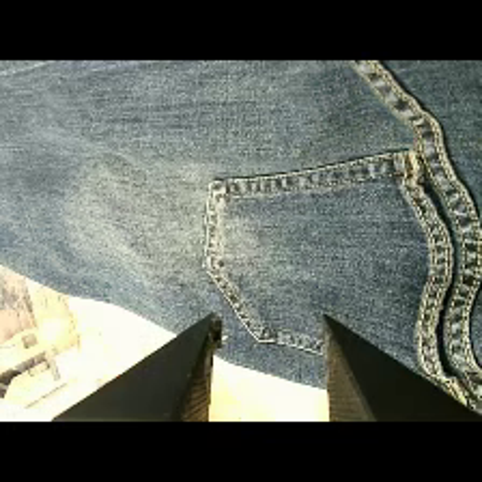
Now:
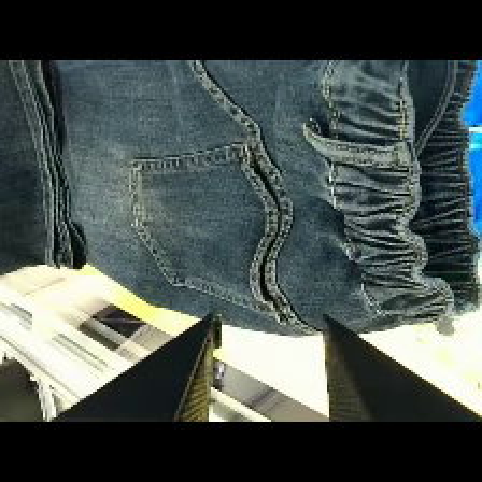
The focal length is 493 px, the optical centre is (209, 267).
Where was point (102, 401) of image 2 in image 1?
on the gripper
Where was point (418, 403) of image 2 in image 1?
on the gripper
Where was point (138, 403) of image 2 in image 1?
on the gripper
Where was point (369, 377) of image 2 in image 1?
on the gripper
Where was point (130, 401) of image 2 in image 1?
on the gripper
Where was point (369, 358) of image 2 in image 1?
on the gripper
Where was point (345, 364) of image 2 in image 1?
on the gripper
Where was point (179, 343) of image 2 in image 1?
on the gripper
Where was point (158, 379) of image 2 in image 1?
on the gripper
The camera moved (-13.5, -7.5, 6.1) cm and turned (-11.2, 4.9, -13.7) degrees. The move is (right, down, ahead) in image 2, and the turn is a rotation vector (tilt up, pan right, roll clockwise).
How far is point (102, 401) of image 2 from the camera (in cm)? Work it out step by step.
In image 1: it moves with the camera, so can't triangulate
Estimated depth: about 10.6 cm
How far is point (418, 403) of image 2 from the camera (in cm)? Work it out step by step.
In image 1: it moves with the camera, so can't triangulate
Estimated depth: about 10.5 cm
